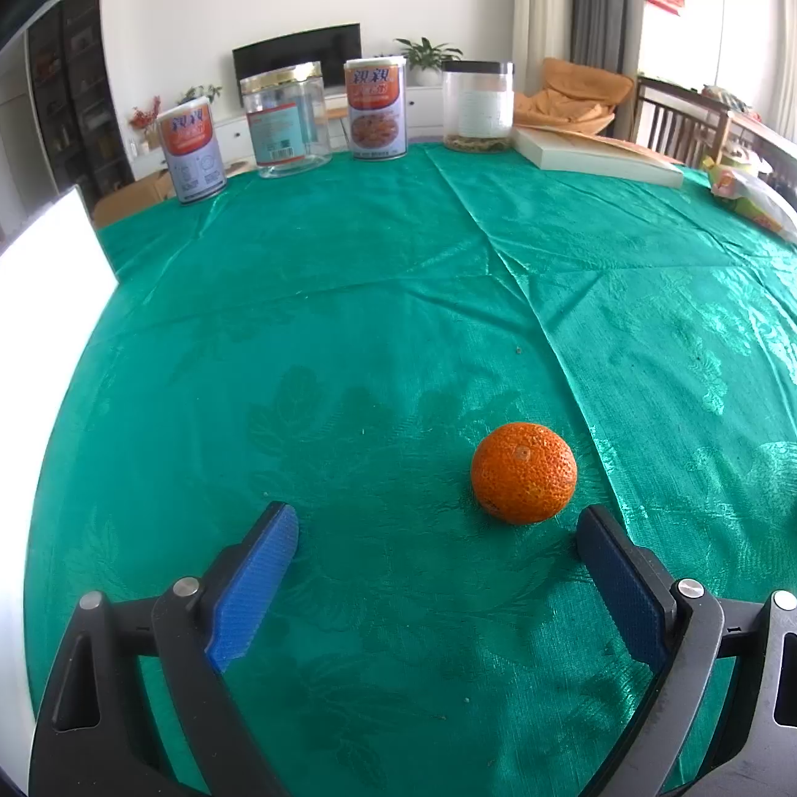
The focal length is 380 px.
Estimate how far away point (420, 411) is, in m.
0.141
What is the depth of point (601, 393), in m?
0.146
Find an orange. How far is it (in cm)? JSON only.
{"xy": [524, 469], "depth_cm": 10.2}
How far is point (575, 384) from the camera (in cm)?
14.9
